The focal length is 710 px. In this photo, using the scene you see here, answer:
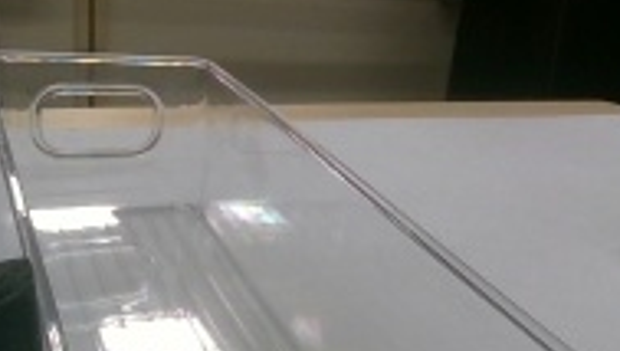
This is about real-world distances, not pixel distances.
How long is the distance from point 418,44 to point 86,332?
1.751 m

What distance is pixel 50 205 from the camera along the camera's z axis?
12.72 inches

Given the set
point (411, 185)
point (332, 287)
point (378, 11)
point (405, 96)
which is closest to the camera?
point (332, 287)

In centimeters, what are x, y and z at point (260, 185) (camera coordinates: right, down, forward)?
(-2.0, 0.4, 28.3)

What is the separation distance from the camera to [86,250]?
300mm

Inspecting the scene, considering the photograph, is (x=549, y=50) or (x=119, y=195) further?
(x=549, y=50)

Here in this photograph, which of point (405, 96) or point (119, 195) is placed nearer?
point (119, 195)

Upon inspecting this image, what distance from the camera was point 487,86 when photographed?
5.139ft

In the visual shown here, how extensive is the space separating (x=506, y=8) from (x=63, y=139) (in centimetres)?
134.2

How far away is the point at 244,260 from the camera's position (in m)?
0.307

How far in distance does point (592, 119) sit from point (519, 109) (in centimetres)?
9.4

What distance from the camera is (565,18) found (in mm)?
1524

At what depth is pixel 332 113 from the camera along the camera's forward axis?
0.606 meters

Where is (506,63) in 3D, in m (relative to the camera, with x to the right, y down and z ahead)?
(0.420, -0.236, 1.551)

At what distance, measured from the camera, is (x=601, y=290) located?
33.3cm

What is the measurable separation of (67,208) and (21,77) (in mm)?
63

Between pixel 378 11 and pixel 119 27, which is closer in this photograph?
pixel 119 27

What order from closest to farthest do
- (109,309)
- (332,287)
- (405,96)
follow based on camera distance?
(332,287) → (109,309) → (405,96)

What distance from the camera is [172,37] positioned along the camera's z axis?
159.8cm

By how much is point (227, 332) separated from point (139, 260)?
61 mm

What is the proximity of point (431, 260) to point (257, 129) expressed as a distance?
116 mm

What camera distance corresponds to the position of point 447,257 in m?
0.179

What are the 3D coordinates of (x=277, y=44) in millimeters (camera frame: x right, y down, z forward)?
(-79, -307, 1723)
